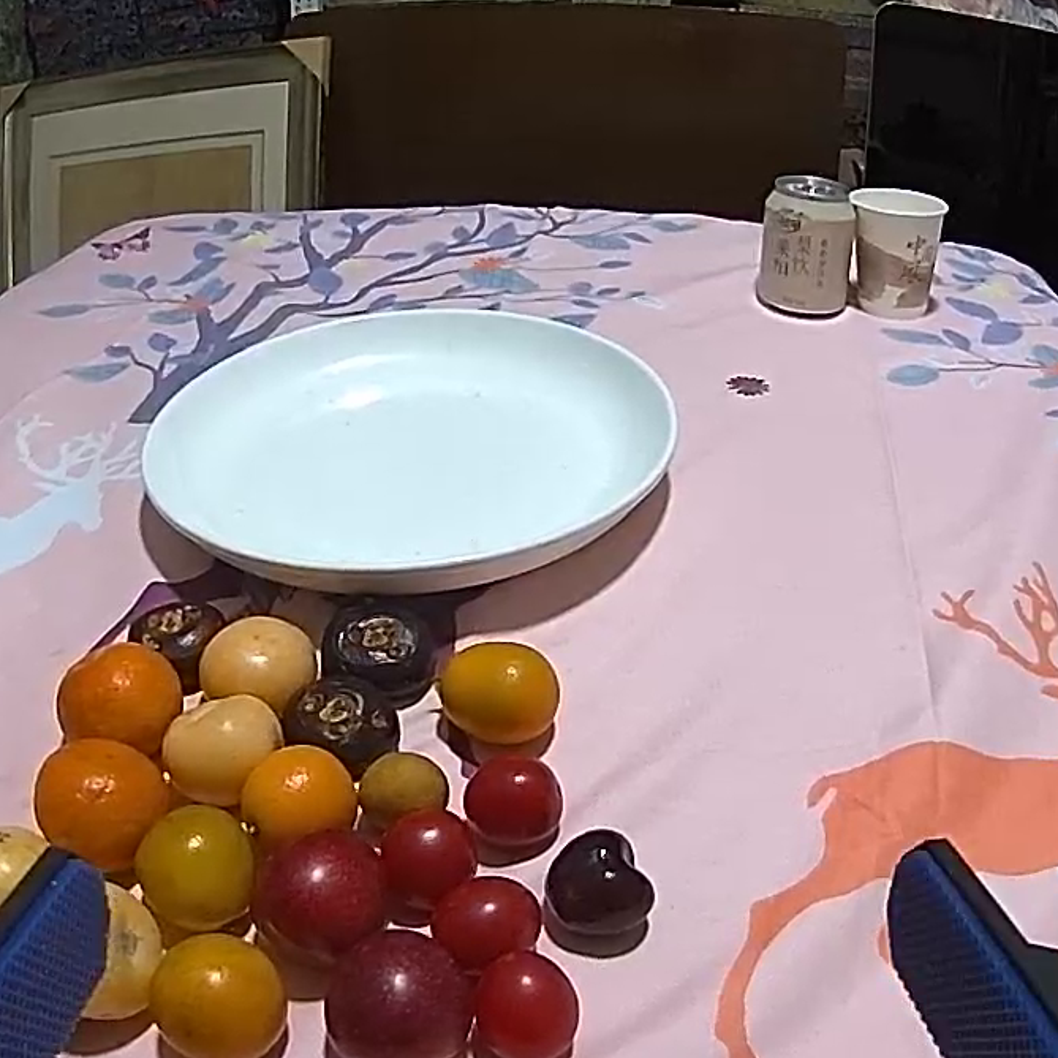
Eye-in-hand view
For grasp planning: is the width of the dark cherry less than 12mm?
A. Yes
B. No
B
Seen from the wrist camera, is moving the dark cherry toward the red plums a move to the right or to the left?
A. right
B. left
B
